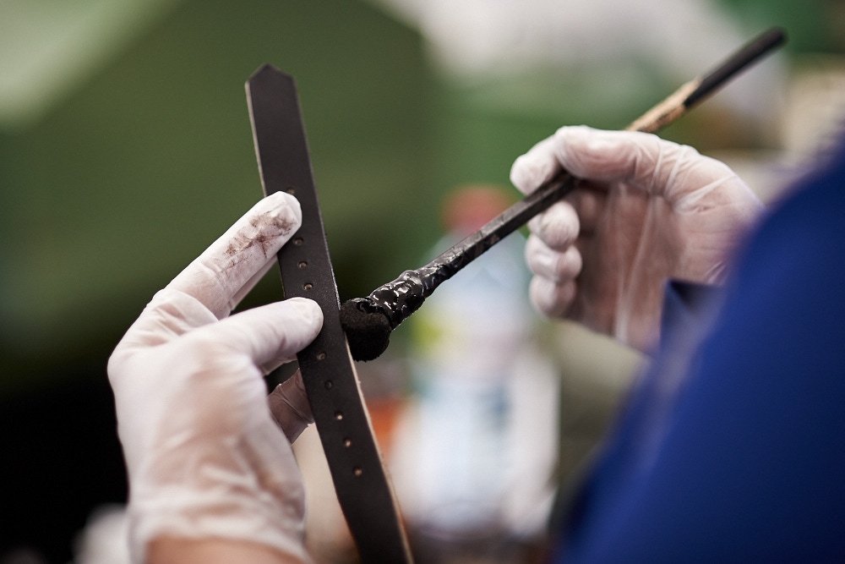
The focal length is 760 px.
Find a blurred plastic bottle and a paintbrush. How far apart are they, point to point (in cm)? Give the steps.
Blurred plastic bottle: at (467, 377), depth: about 51.6 cm
Paintbrush: at (427, 278), depth: about 25.9 cm
Offset across the image: about 7.2 cm
Depth offset = 51.6 - 25.9 = 25.7 cm
Straight-line distance = sqrt(offset across the image^2 + depth offset^2) = sqrt(7.2^2 + 25.7^2) = 26.7 cm
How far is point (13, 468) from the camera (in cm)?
41.0
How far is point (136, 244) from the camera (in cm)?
44.7
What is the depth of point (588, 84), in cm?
54.8
